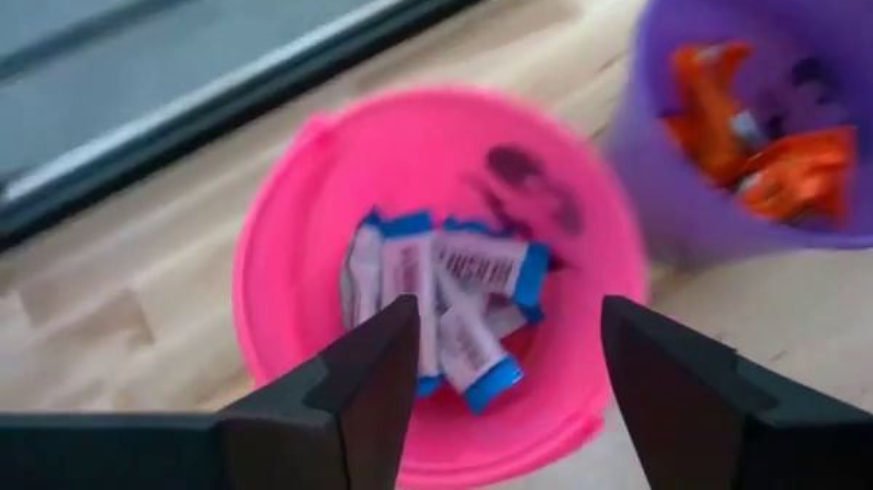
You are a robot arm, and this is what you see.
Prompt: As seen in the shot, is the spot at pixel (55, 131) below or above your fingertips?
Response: The spot at pixel (55, 131) appears above the fingertips in the shot.

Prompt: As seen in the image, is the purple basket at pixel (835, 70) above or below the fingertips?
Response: The purple basket at pixel (835, 70) appears above the fingertips in the image.

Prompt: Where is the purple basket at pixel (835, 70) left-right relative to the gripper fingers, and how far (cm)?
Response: 18.2 centimeters to the right, more or less.

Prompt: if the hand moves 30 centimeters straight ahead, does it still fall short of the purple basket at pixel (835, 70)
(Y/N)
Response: N

